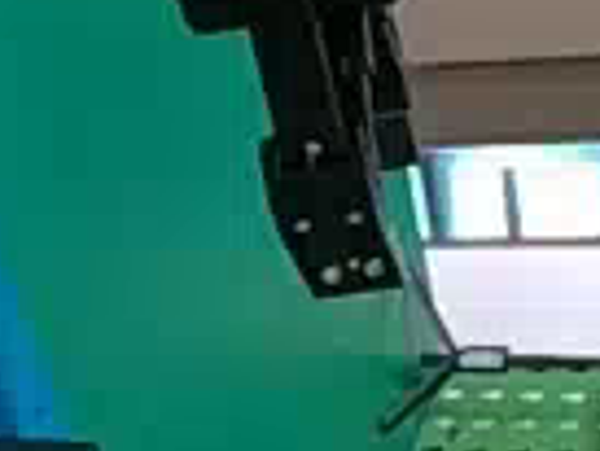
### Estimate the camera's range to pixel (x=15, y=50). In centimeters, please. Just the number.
53.9

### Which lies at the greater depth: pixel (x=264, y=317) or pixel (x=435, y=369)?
pixel (x=435, y=369)

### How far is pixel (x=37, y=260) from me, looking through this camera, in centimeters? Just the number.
55.0

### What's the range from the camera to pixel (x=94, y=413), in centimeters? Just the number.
58.8

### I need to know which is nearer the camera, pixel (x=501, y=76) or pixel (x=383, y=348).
pixel (x=383, y=348)

